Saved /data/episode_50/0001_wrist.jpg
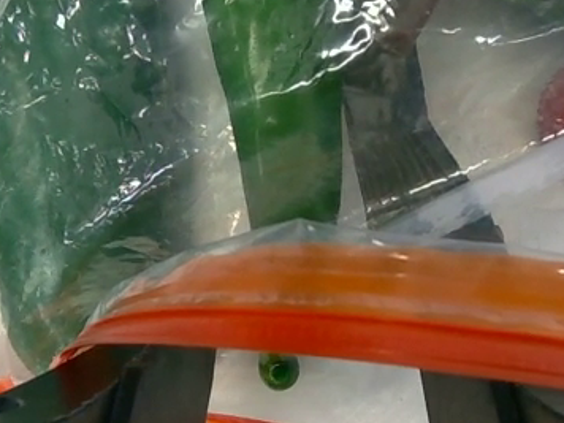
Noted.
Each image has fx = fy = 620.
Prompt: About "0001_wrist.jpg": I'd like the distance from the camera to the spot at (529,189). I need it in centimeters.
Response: 17.3

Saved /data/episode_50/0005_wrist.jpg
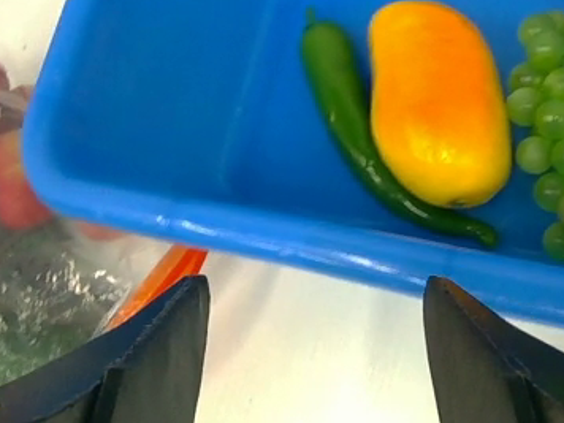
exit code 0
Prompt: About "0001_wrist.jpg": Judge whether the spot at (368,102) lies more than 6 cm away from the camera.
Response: Yes.

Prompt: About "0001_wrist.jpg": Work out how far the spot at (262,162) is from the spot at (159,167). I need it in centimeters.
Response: 2.7

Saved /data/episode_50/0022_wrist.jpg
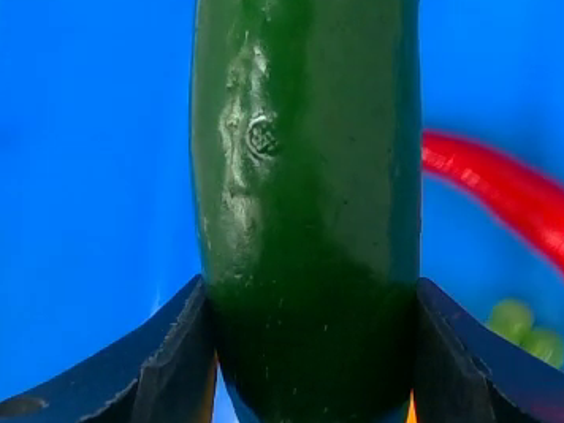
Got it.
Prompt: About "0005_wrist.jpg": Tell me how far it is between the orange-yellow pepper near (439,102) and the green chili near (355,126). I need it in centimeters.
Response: 5.6

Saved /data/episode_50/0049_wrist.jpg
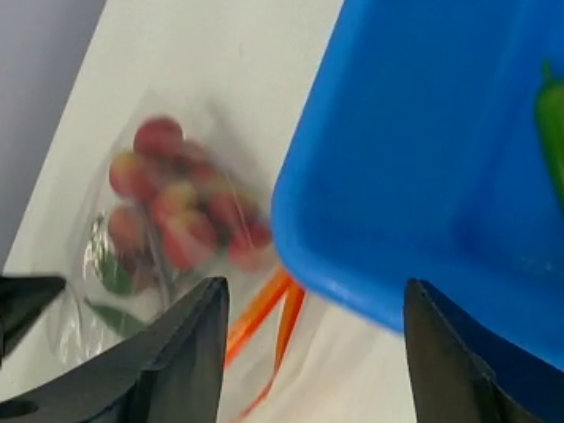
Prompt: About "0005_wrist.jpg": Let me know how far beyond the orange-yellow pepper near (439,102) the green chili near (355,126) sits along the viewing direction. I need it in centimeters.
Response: 4.4

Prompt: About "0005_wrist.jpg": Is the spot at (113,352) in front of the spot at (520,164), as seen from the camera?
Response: Yes.

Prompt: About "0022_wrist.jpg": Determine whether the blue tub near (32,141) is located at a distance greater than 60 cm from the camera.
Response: No.

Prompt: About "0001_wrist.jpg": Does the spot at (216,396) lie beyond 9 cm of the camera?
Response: Yes.

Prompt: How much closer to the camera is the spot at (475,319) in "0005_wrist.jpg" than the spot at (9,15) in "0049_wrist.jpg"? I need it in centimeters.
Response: 58.0

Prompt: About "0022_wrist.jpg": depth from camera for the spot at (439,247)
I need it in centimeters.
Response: 28.6

